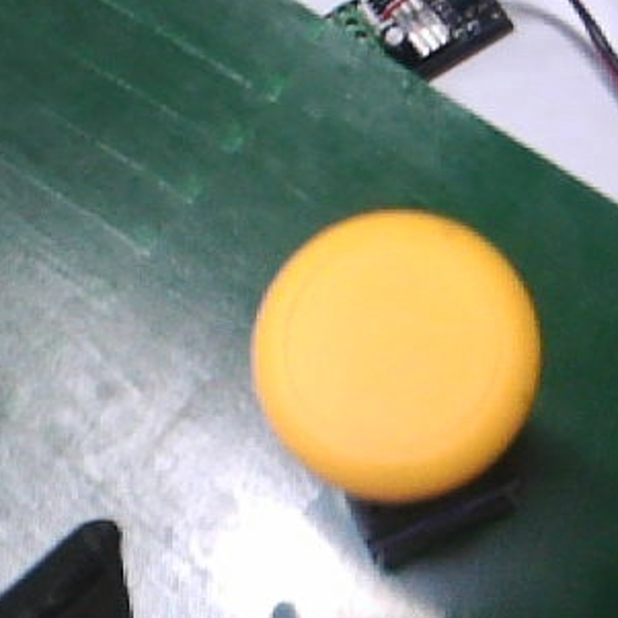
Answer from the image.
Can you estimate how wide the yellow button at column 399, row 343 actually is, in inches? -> 1.6 inches
